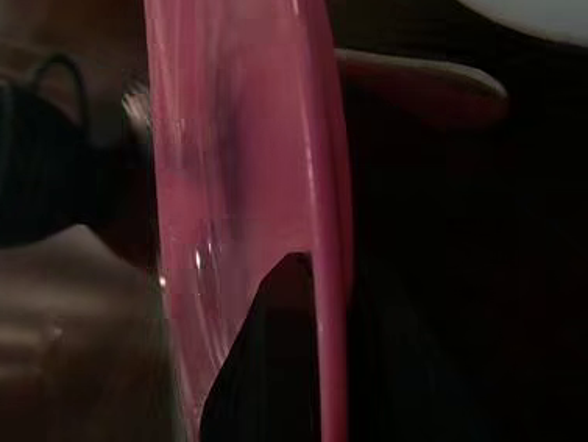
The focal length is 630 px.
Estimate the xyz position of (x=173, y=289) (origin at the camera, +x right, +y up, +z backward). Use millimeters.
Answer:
(-39, -22, -205)

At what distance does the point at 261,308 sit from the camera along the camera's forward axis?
80mm

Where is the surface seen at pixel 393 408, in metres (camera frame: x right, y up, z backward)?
(0.010, -0.019, -0.067)

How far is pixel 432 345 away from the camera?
0.245 ft

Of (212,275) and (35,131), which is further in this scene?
(35,131)

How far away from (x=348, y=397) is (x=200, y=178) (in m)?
0.117

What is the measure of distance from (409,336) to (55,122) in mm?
289

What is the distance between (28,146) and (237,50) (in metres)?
0.198

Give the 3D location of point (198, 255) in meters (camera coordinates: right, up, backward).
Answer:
(-0.028, -0.010, -0.189)

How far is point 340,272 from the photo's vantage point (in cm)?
7.7

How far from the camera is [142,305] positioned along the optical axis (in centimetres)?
29.7

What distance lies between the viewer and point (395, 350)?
0.072m

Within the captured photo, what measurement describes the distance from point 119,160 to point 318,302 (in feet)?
0.921

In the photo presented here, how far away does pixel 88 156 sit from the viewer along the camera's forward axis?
33.1cm

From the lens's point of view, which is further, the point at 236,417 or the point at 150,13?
the point at 150,13

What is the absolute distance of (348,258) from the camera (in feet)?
0.258

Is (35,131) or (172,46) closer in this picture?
(172,46)

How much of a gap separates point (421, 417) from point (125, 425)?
260 mm

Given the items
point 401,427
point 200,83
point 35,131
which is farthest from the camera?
point 35,131

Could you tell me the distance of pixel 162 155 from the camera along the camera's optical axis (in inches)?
8.23

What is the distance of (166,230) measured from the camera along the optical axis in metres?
0.211

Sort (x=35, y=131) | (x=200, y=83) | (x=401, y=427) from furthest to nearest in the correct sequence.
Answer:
(x=35, y=131) > (x=200, y=83) > (x=401, y=427)
